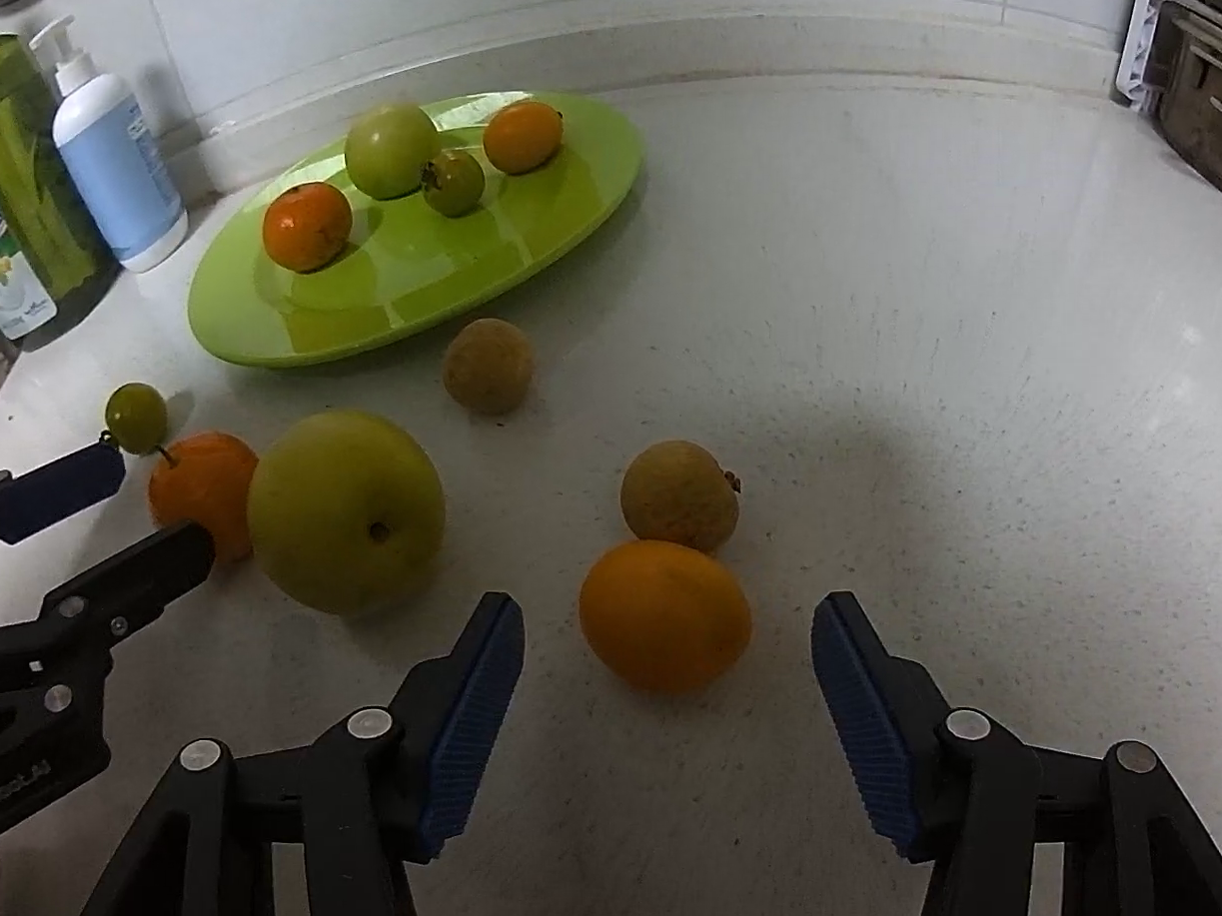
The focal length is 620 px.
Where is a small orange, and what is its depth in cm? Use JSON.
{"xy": [666, 617], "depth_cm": 11.3}
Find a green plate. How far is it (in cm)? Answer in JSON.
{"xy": [411, 271], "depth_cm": 22.8}
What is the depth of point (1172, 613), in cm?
12.6
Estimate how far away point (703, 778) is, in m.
0.117
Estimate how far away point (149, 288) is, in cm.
27.1
